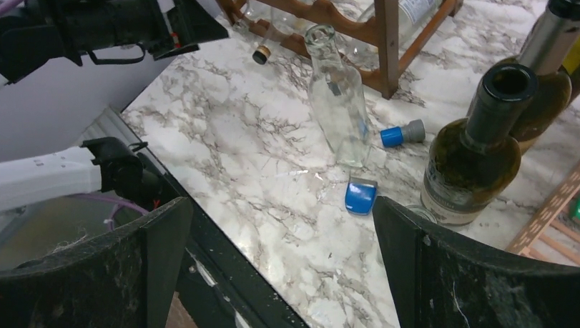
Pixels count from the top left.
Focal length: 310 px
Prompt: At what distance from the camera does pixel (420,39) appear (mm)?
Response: 510 millimeters

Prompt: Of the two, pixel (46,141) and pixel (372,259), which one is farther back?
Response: pixel (46,141)

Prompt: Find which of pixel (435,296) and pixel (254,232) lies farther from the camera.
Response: pixel (254,232)

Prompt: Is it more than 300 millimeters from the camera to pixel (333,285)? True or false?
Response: true

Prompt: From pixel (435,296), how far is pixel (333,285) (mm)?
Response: 386 millimeters

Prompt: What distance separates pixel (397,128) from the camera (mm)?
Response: 479 millimeters

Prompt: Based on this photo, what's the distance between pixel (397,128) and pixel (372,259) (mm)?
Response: 200 millimeters

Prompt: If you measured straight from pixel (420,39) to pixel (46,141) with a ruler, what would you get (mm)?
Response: 804 millimeters

